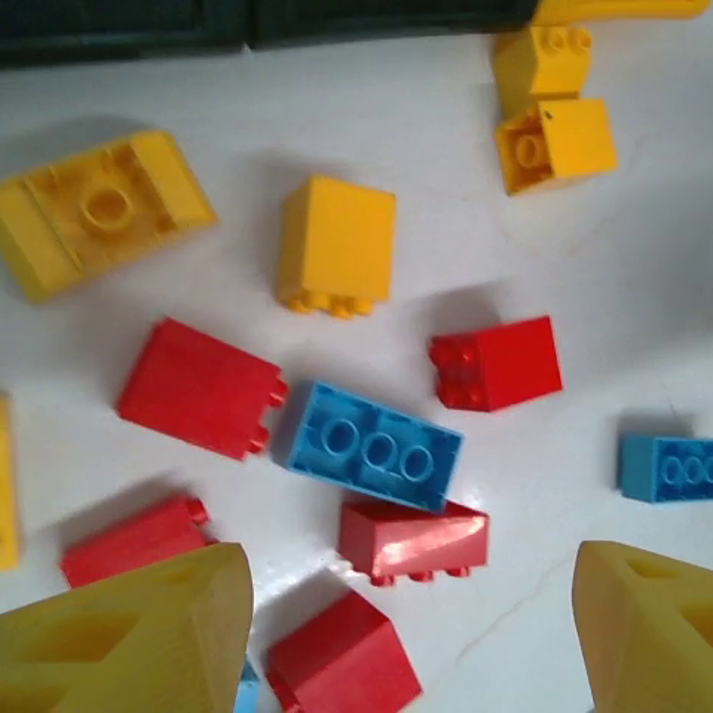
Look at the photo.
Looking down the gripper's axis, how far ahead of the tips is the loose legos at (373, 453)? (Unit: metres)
Something like 0.107 metres.
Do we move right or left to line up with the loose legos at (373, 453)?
Left!
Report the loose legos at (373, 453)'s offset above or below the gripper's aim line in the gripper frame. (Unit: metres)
It's 0.052 metres down in the gripper's frame.
